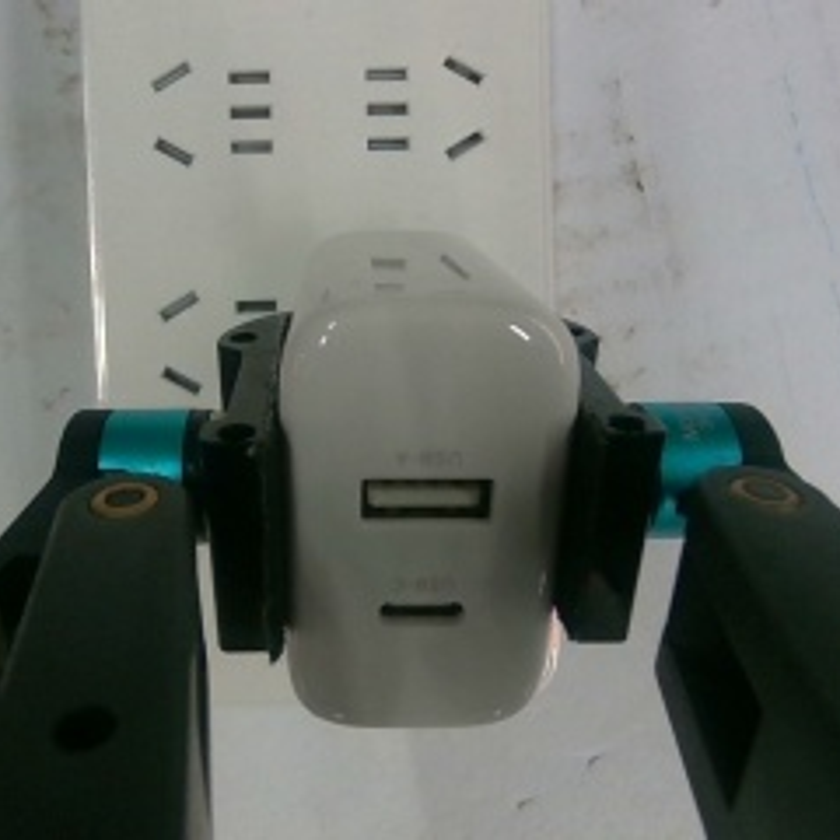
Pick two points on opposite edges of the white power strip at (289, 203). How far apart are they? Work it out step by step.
Real size ≈ 8.4 cm
Endpoints: (92, 203), (547, 203)
Size in the image = 547 − 92 = 455 px
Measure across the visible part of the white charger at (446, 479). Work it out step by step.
Real size ≈ 3.1 cm
Endpoints: (292, 479), (565, 479)
Size in the image = 565 − 292 = 273 px
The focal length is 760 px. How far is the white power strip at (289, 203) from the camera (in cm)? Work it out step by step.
Depth = focal length × real size ÷ size in the image = 760 × 8.4 ÷ 455 = 14.0 cm
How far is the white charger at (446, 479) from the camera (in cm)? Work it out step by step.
Depth = focal length × real size ÷ size in the image = 760 × 3.1 ÷ 273 = 8.6 cm
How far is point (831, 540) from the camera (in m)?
0.07
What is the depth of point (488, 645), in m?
0.09
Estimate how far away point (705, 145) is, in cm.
17.1
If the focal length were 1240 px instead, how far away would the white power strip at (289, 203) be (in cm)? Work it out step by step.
Depth = focal length × real size ÷ size in the image = 1240 × 8.4 ÷ 455 = 22.9 cm
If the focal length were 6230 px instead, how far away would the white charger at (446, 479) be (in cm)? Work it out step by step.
Depth = focal length × real size ÷ size in the image = 6230 × 3.1 ÷ 273 = 70.7 cm
